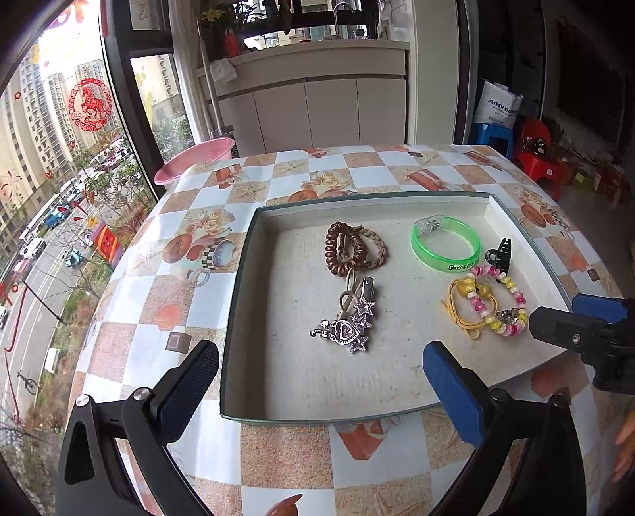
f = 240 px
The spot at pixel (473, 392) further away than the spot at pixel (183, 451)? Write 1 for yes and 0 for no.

0

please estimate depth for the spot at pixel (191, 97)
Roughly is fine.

Close to 0.98 metres.

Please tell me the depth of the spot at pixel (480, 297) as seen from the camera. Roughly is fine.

Its depth is about 0.18 metres.

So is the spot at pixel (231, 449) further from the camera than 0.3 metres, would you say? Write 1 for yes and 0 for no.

0

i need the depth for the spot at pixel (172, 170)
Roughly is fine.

Roughly 0.94 metres from the viewpoint.

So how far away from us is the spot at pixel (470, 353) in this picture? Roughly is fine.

It's 0.16 metres away.

